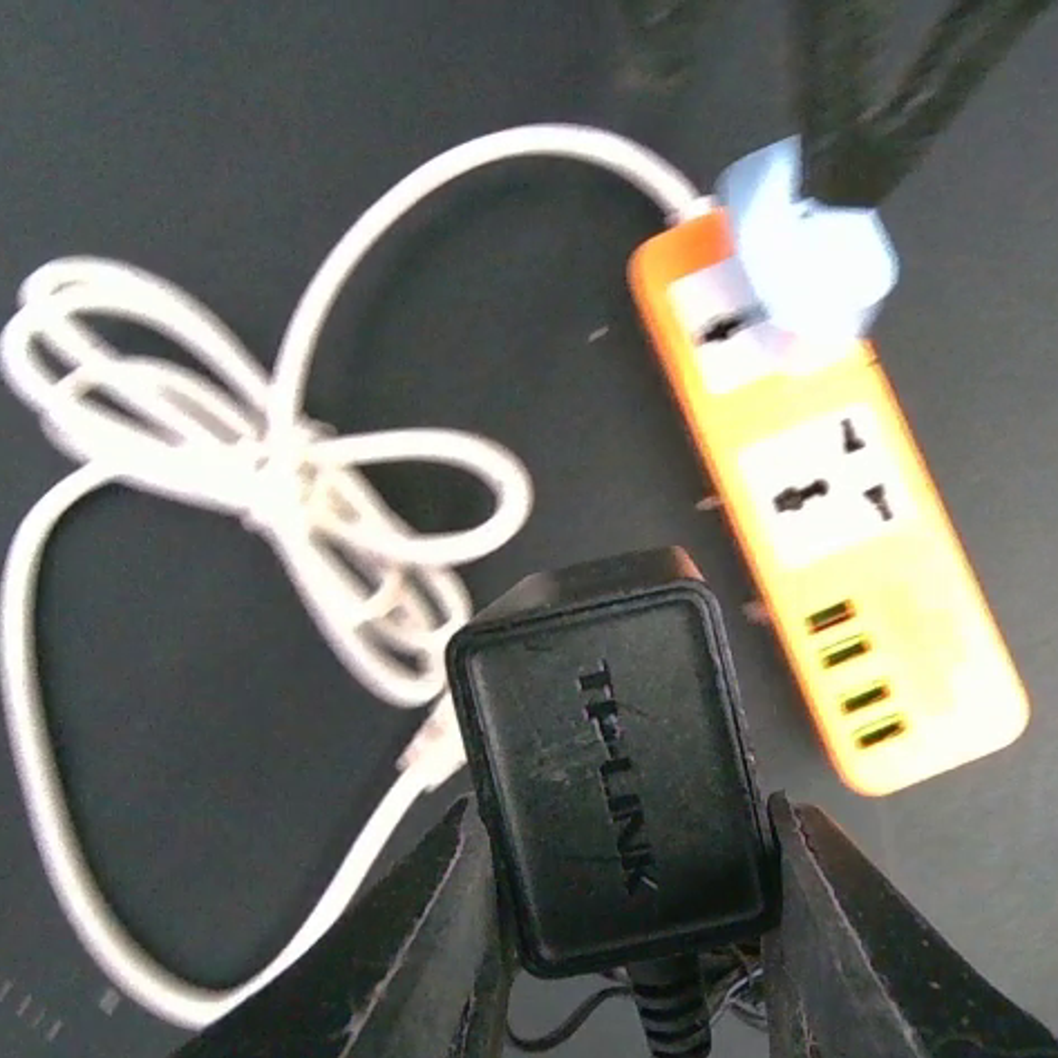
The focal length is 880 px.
Compared with the orange power strip, the black adapter sits to the left in the photo.
the depth move for the orange power strip to reach the black adapter, relative to the camera, is closer
